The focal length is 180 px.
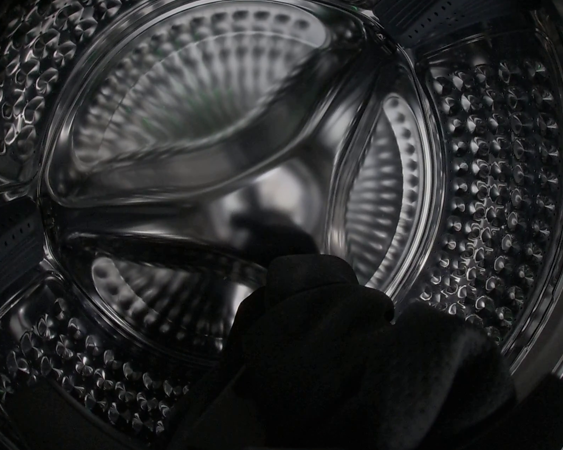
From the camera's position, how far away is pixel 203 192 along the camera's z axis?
132 millimetres

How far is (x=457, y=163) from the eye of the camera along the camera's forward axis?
181 millimetres

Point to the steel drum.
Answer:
(239,139)

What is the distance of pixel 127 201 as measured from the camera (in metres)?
0.13

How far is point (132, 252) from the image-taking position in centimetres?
13.8

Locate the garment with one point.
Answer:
(337, 359)

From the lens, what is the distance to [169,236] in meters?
0.14
